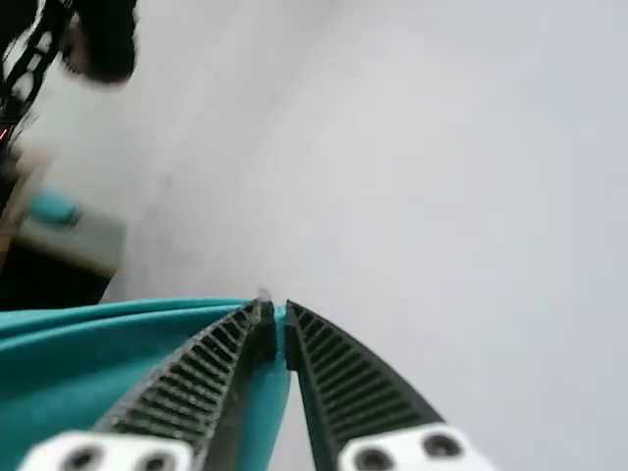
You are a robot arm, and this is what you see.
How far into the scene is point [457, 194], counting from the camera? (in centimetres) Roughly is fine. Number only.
43
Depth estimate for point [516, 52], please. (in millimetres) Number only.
431
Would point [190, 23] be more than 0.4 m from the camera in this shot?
Yep
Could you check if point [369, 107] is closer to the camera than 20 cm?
Nope
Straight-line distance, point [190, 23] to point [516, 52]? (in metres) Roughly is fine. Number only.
0.83
